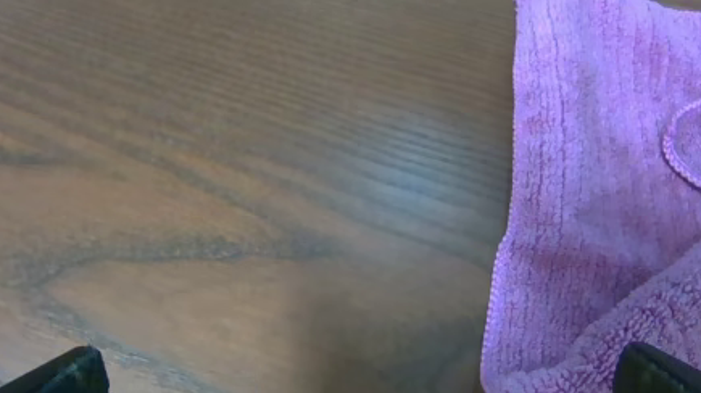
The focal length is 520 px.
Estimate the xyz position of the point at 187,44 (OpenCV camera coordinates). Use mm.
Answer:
(-73, -69, 236)

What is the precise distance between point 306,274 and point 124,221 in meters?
0.072

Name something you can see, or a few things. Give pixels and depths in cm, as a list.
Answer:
- purple cloth (648, 213): 20.3 cm

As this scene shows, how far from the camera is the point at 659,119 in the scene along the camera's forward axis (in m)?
0.224

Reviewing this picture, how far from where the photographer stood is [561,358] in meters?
0.173

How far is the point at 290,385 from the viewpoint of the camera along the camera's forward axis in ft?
0.568

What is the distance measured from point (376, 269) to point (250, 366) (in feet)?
0.181

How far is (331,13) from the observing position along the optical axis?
249 millimetres

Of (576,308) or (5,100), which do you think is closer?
(576,308)

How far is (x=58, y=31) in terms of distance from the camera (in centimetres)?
23.5

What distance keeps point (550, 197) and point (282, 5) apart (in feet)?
0.495

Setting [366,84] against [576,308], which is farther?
[366,84]

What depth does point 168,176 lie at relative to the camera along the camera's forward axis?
8.08 inches

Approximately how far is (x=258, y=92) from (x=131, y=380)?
123 mm

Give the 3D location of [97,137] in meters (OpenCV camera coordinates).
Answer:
(-0.102, -0.024, 0.211)

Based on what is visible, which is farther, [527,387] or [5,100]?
[5,100]

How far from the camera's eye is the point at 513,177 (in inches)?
8.25

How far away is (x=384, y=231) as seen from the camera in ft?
0.656
